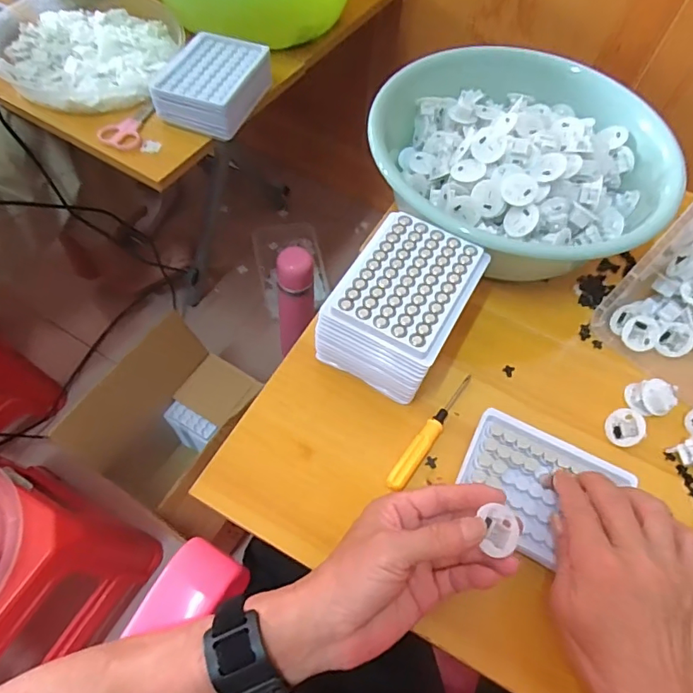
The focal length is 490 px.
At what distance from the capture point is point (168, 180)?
22.21 inches

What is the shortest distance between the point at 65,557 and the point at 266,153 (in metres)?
0.804

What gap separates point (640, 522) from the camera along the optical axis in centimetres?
32.3

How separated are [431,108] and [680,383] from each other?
14.37 inches

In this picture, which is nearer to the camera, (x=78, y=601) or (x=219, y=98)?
(x=219, y=98)

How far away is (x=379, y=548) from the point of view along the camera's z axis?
0.981ft

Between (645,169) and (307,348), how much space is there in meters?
0.381

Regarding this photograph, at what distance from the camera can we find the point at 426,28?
0.794 m

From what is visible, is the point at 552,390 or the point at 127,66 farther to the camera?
the point at 127,66

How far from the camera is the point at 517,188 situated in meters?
0.451

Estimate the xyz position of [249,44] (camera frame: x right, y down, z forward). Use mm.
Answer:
(-113, -350, 589)

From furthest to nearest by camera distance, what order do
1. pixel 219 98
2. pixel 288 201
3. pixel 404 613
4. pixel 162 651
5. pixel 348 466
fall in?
pixel 288 201 → pixel 219 98 → pixel 348 466 → pixel 404 613 → pixel 162 651

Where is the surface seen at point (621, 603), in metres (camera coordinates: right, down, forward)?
(0.169, 0.159, 0.297)

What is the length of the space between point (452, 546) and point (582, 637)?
10.0cm

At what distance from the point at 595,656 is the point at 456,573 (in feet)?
0.304

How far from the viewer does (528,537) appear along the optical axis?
1.210 ft

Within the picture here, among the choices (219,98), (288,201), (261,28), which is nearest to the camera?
(219,98)

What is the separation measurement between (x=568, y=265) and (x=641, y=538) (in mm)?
272

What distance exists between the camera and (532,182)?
45.2 cm

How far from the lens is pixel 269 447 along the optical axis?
41.4 centimetres

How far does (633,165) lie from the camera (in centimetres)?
51.1

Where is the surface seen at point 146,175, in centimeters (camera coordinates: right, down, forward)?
(-21.6, -18.4, 54.1)

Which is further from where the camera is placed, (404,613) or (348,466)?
(348,466)
